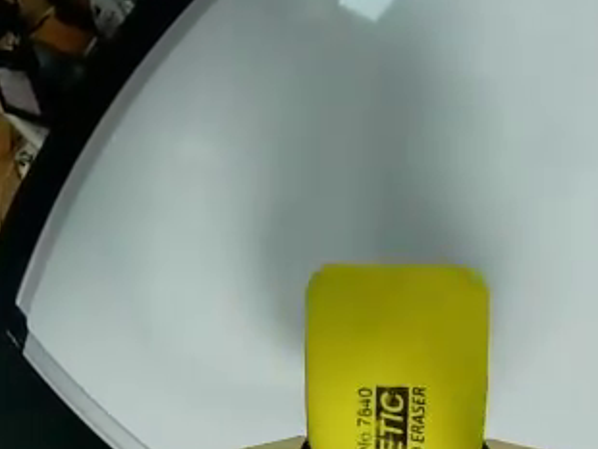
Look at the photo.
I want to know how far the surface at x=433, y=436 is from the camera.
Answer:
8.1 cm
Am I right that the surface at x=155, y=58 is closer to the camera than the surface at x=571, y=282, or not?
Answer:
No
Compute the depth of the surface at x=353, y=184 in camera coordinates.
Answer:
18.0 cm
Is the surface at x=448, y=442 nearer than 4.9 cm to the camera or not?
Answer:
No
the surface at x=458, y=315 or the surface at x=294, y=222 nearer to camera
Answer:
The surface at x=458, y=315
